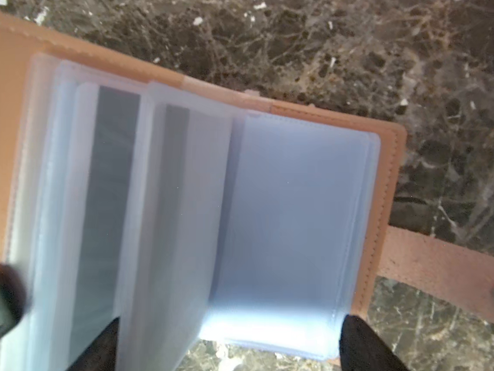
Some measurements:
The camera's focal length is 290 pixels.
Prompt: If a crop mistakenly cut the part of the card holder at (1, 97) out of the photo, which half was kept, right or left?
[A] right [B] left
Response: A

Prompt: Trimming one side off the image so that the card holder at (1, 97) stays in, which side goes, the right or left?
[A] left [B] right
Response: B

Prompt: Suppose the lens faces south horizontally: is the snap strap at (475, 282) more to the west or east of the image centre?
[A] west [B] east
Response: A

